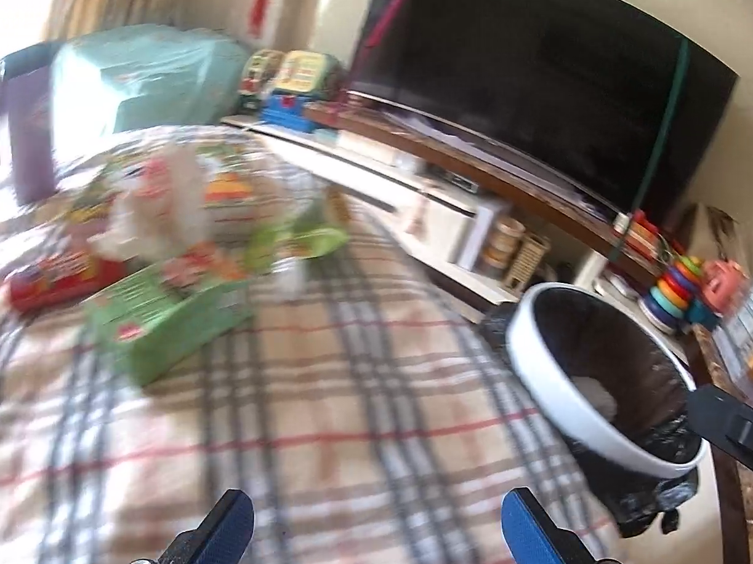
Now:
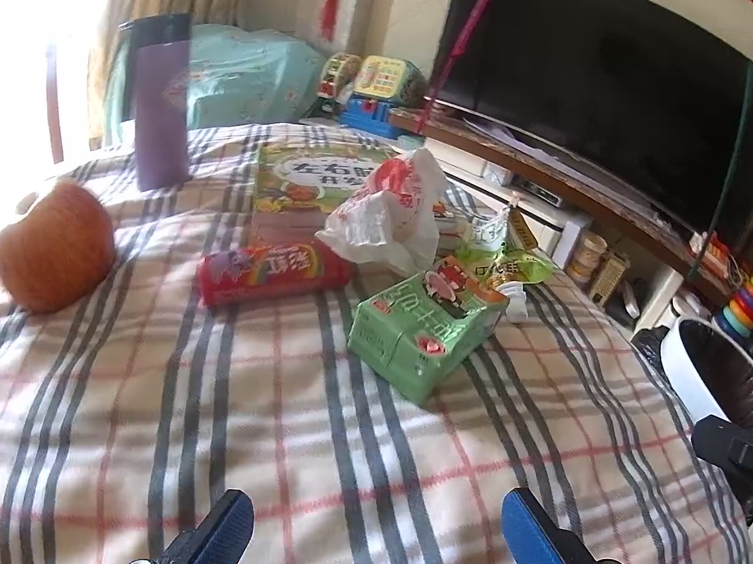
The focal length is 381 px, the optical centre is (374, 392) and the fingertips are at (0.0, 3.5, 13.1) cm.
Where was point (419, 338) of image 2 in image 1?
[121, 325]
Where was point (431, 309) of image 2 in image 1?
[154, 297]
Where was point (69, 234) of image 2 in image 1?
out of view
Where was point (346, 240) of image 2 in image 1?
[116, 239]
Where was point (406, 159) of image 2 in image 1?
[158, 156]
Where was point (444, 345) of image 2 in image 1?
[142, 330]
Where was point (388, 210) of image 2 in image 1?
[136, 206]
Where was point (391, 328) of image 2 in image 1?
[100, 320]
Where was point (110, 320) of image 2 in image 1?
out of view
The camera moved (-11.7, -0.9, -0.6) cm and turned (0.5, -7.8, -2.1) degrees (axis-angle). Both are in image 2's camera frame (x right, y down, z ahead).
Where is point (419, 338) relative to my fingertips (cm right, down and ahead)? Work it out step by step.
Match in image 1: (121, 325)
Lens distortion: too large to triangulate
Estimated depth ≈ 17.1 cm
Right of the camera = (x - centre x) * depth / focal length = (419 - 374) * 17.1 / 381 = 2.0 cm
Down from the camera = (y - centre y) * depth / focal length = (338 - 392) * 17.1 / 381 = -2.4 cm
Offset = (right, down, depth) - fingertips = (2.0, -2.4, 17.1) - (0.0, 3.5, 13.1) = (2.0, -5.9, 4.0) cm
Between the fingers? no
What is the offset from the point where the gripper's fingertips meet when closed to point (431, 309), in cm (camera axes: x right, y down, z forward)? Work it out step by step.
Match in image 1: (154, 297)
Lens distortion: too large to triangulate
Estimated depth ≈ 19.0 cm
Right of the camera ≈ 3.0 cm
Down from the camera ≈ -4.3 cm
Offset = (right, down, depth) - fingertips = (3.0, -4.3, 19.0) - (0.0, 3.5, 13.1) = (3.0, -7.8, 5.9) cm
Between the fingers? no
